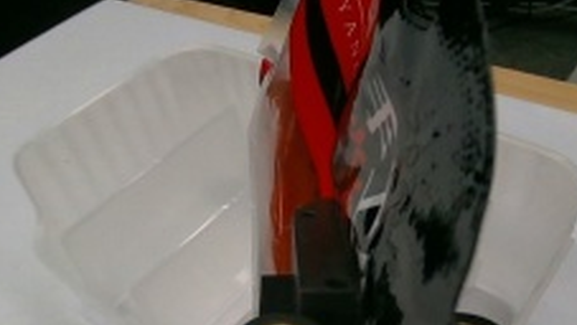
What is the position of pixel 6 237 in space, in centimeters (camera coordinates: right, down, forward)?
(-18.5, 5.0, 36.0)

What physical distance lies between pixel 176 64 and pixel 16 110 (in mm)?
226

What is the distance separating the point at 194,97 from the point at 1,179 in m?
0.18

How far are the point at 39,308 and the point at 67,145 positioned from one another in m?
0.10

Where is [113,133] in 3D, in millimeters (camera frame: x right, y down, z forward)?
(-95, -15, 303)

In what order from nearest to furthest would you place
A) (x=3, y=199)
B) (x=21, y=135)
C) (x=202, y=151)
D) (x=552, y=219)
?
(x=552, y=219), (x=202, y=151), (x=3, y=199), (x=21, y=135)

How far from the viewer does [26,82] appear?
0.51 meters

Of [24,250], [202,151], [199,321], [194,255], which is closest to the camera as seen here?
[194,255]

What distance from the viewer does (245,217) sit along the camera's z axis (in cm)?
27.5

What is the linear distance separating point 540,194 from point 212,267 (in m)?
0.15

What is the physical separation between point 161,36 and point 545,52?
1481 millimetres

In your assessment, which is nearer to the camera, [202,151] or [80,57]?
[202,151]

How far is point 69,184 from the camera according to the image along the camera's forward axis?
29.1cm

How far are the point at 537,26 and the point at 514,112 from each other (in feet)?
5.27

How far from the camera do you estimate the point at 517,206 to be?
0.24 m

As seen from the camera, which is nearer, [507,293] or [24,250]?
[507,293]

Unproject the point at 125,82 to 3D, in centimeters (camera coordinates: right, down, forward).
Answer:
(-8.8, -4.3, 30.3)

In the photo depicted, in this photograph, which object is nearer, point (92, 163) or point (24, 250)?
point (92, 163)

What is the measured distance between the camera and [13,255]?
0.35 m

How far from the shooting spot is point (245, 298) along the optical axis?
29.3 cm

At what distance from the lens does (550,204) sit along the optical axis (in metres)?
0.23

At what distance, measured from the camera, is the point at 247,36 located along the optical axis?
0.52m

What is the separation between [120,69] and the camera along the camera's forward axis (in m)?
0.51
